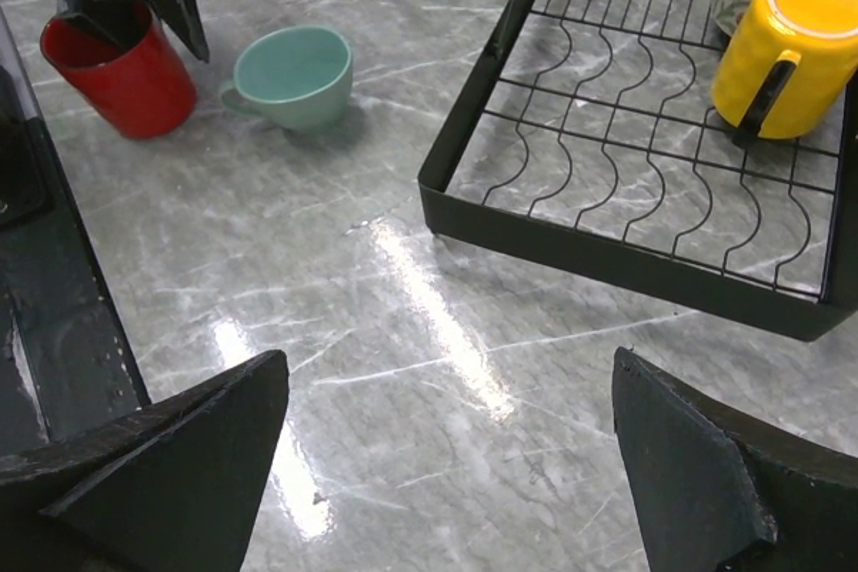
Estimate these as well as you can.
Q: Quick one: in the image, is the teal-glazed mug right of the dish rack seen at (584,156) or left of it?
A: Left.
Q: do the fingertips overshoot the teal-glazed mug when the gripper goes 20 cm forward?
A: Nope.
